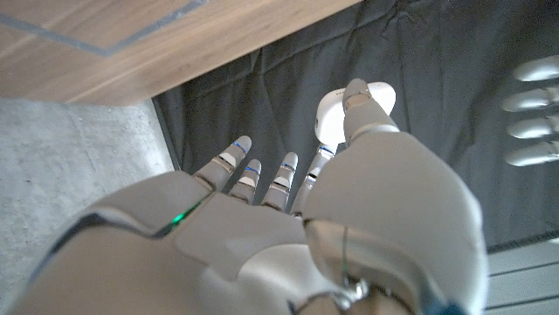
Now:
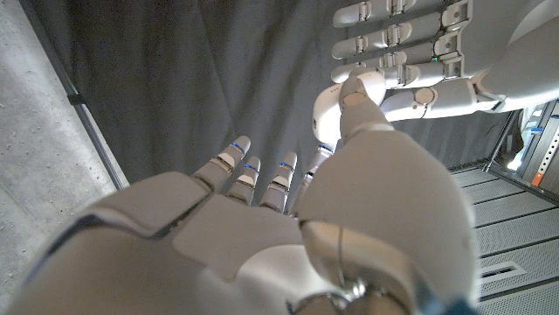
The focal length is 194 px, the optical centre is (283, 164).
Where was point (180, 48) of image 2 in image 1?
[254, 130]
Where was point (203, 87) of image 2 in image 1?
[272, 157]
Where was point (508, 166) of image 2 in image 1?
out of view
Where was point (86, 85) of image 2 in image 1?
[189, 168]
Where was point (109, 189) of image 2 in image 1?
hidden
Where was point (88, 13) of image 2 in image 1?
[195, 119]
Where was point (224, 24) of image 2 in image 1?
[287, 106]
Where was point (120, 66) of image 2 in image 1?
[212, 150]
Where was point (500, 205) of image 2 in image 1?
out of view
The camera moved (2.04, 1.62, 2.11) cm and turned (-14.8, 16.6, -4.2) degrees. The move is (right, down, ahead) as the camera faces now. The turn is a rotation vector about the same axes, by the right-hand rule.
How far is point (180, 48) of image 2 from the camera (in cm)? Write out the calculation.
Same point in image 1: (254, 130)
Lens distortion: small, but non-square pixels can throw off triangulation
Estimated depth ≈ 50.8 cm
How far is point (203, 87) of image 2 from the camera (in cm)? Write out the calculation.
Same point in image 1: (272, 157)
Lens distortion: small, but non-square pixels can throw off triangulation
Estimated depth ≈ 55.5 cm
